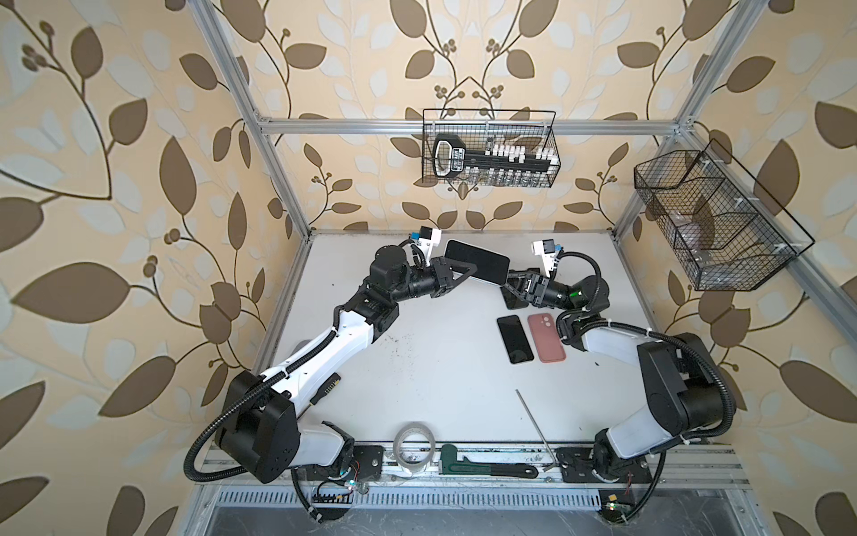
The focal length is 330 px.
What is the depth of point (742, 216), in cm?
71.3
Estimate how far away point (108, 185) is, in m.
0.54
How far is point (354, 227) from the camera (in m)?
1.25
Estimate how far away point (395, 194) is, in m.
1.13
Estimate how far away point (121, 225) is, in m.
0.56
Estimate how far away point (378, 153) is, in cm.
101.5
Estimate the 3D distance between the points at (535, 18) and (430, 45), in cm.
24.9
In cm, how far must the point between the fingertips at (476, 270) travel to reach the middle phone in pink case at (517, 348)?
34.9
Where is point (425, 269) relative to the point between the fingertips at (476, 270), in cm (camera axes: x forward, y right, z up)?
-4.0, -10.7, 0.2
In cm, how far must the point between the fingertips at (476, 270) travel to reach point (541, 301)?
15.1
